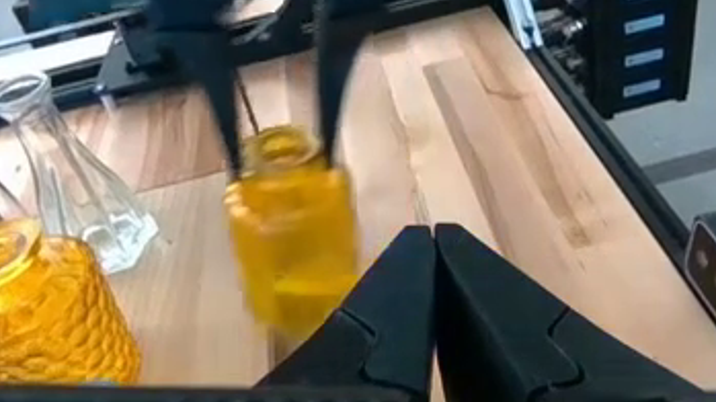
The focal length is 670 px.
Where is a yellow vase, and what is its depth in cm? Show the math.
Position in the image: (288, 206)
Opposite edges: (233, 241), (353, 224)
Span in the image = √((353 − 233)² + (241 − 224)²) = 121 px
Actual span ≈ 5.6 cm
Distance from the camera = focal length × actual span ÷ span in the image = 670 × 5.6 ÷ 121 = 31.0 cm
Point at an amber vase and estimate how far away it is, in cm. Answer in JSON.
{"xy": [33, 320], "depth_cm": 30.3}
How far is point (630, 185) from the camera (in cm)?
46.1
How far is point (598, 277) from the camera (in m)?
0.41
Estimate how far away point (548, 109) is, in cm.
54.9
